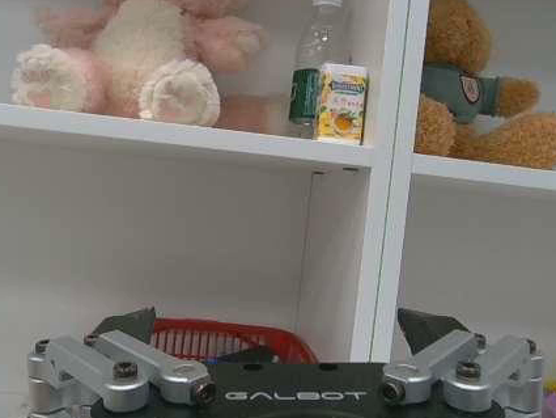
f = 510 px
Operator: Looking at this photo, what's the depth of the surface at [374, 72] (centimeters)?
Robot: 48.8
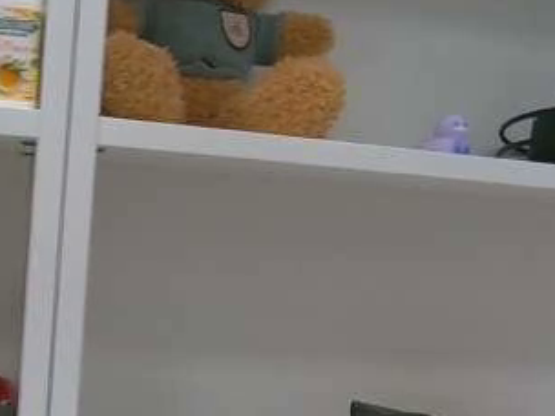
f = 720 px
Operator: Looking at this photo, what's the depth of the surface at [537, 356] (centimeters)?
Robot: 86.7
